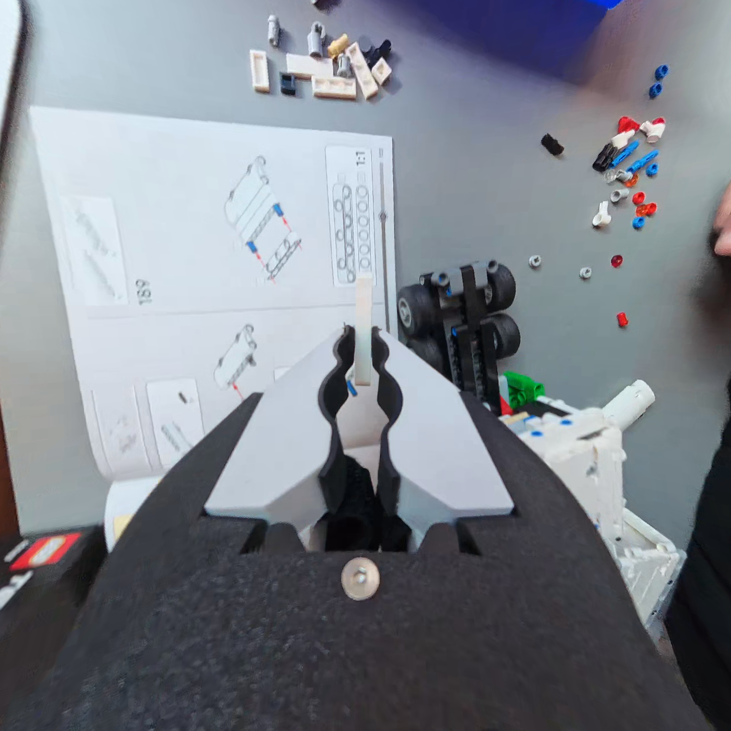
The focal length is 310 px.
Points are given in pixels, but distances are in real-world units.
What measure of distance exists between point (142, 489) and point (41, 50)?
0.219 metres

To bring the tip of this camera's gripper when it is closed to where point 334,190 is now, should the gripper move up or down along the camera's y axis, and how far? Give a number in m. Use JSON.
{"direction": "up", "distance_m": 0.088}

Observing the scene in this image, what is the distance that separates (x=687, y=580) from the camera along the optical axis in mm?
332

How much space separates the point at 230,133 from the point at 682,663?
0.653m

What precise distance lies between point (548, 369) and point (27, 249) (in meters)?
0.331

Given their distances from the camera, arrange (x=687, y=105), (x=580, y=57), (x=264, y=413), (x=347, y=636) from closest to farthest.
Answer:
1. (x=347, y=636)
2. (x=264, y=413)
3. (x=580, y=57)
4. (x=687, y=105)

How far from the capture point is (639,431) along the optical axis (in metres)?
0.282

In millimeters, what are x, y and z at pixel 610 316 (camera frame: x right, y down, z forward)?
(198, -39, 247)

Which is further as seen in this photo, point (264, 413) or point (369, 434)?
point (369, 434)

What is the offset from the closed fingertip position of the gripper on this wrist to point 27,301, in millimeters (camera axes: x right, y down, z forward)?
(-171, -18, 3)

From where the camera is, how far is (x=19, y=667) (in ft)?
0.415

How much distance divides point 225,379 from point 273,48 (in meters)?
0.178

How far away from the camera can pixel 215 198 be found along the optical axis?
0.166 metres

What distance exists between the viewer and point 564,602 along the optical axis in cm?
5.0

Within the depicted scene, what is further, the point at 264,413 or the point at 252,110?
the point at 252,110

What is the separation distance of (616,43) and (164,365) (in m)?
0.352

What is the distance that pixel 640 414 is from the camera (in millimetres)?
265

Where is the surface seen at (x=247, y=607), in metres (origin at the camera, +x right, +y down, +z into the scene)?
(-0.018, 0.036, 0.046)

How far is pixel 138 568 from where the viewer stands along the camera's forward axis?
0.178 feet

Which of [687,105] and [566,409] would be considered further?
[687,105]

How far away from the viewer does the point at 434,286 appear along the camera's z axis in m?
0.182

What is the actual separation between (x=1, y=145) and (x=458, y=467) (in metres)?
0.240

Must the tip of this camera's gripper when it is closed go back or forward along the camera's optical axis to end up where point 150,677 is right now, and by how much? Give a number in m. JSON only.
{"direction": "back", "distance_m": 0.113}

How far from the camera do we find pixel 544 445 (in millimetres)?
140

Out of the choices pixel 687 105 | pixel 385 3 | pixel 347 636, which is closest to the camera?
pixel 347 636

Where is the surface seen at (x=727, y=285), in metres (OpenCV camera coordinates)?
(0.318, -0.070, 0.270)

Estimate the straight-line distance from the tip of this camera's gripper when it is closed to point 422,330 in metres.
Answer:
0.047
